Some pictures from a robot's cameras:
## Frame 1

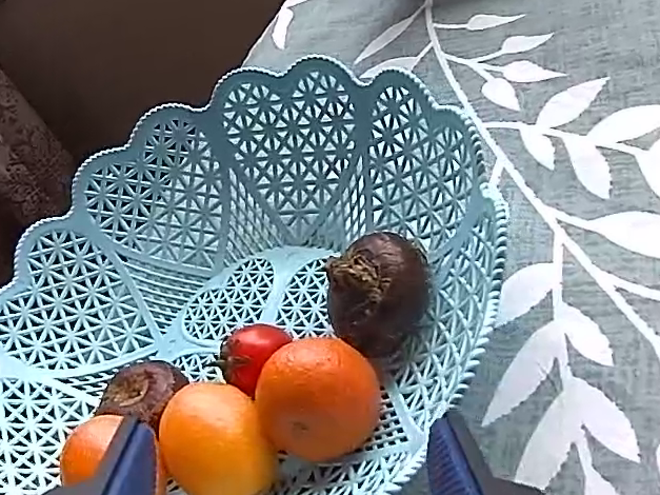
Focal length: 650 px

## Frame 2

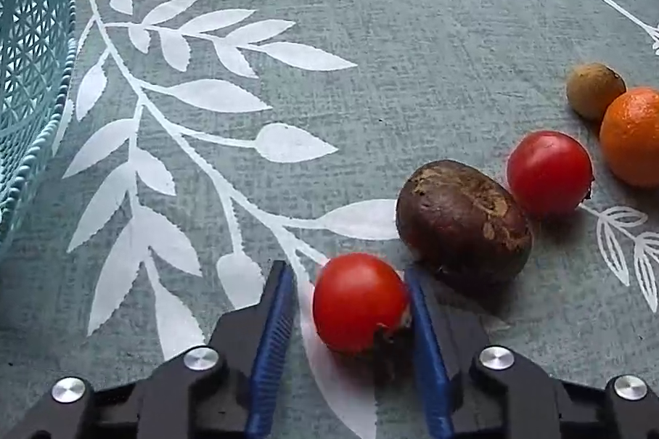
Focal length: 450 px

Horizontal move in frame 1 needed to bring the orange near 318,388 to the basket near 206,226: left.
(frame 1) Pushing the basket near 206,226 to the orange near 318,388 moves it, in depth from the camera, closer
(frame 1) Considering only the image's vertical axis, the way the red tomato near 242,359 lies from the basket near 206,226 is down.
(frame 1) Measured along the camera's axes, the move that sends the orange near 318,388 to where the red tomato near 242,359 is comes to 2.5 cm left, 0.4 cm up and 3.1 cm forward.
